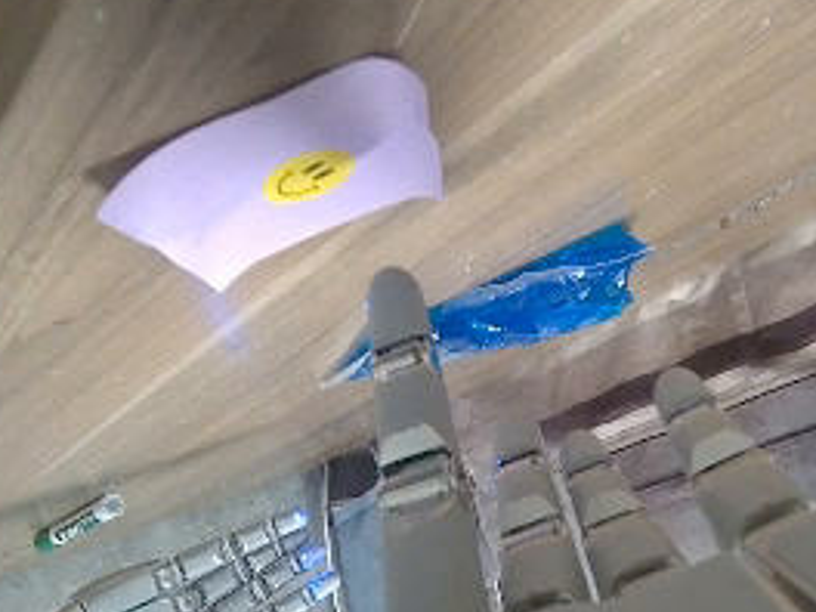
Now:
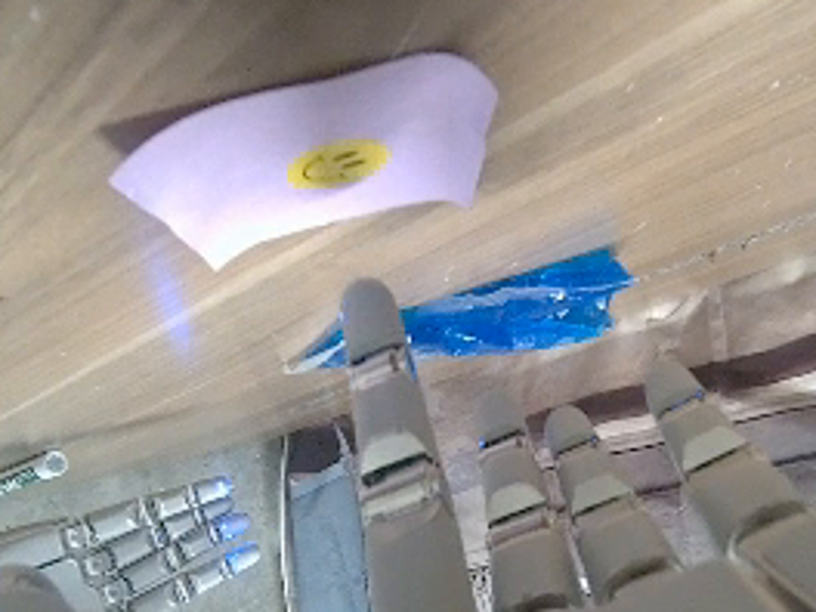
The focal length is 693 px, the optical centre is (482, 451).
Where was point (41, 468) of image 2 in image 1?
[101, 512]
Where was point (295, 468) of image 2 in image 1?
[336, 494]
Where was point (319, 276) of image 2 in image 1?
[347, 276]
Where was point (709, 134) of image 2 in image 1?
[708, 83]
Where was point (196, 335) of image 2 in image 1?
[238, 350]
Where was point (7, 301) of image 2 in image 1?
[72, 322]
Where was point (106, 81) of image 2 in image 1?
[159, 77]
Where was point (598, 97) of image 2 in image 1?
[597, 52]
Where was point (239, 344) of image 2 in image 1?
[278, 358]
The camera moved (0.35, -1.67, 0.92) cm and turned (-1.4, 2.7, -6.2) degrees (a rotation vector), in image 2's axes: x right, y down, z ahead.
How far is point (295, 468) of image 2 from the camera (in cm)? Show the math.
In image 1: (336, 494)
Lens distortion: small
With the camera's turn undone = (336, 494) rotated by (1.4, -2.7, 6.2) degrees = (299, 459)
Disparity in y = 459 − 468 = -9 px, too small to triangulate
Estimated depth ≈ 119.8 cm
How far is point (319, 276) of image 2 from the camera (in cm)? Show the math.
In image 1: (347, 276)
Lens distortion: small, but non-square pixels can throw off triangulation
Estimated depth ≈ 26.3 cm
